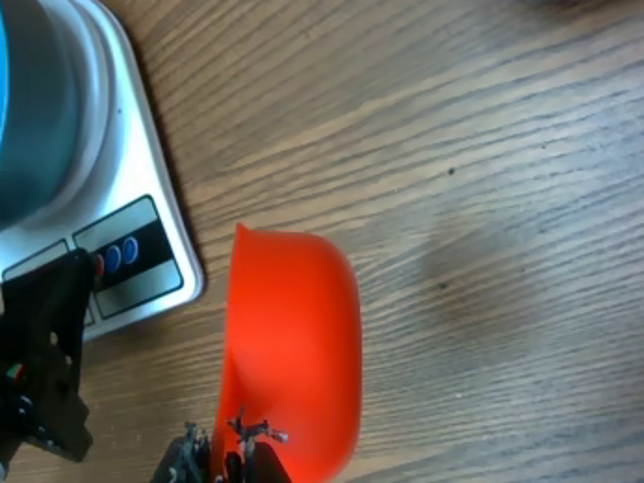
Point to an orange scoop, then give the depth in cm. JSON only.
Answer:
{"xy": [288, 355], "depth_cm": 12.4}

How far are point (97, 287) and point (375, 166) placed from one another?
179mm

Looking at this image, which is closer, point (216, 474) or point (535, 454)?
point (216, 474)

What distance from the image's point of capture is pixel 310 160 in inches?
12.11

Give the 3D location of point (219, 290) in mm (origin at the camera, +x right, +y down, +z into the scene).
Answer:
(-57, 27, 330)

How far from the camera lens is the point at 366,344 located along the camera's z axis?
0.969 ft

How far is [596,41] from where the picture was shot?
0.839ft

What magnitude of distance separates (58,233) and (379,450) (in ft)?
0.74

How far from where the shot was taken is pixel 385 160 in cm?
29.1

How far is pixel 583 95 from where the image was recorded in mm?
257

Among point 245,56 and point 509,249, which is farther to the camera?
point 245,56

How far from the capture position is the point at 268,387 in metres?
0.12

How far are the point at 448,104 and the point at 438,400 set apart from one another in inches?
5.22

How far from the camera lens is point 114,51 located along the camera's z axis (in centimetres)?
33.2

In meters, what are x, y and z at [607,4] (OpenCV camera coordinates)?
(0.111, -0.093, 0.254)

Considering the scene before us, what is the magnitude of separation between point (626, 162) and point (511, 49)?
0.07m

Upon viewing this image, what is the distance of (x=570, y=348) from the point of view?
0.26m

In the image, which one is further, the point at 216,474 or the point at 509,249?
the point at 509,249
